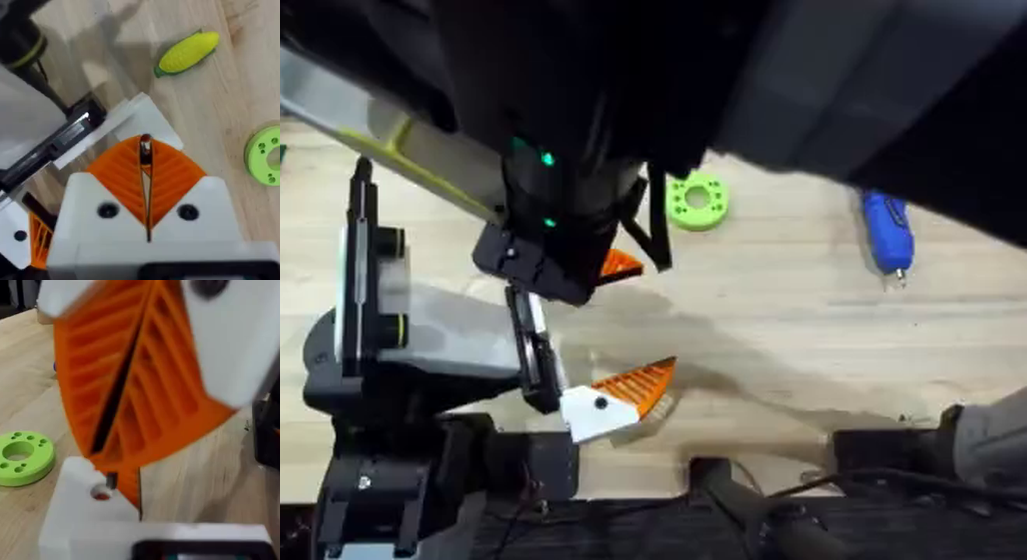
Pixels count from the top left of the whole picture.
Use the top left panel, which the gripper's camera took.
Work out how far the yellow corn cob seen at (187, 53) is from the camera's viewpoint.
35.2 cm
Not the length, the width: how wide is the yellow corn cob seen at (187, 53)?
3.6 cm
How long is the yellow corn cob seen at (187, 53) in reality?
9.5 cm
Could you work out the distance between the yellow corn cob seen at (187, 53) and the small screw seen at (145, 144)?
20.5 cm
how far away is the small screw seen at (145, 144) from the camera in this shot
18.7 cm
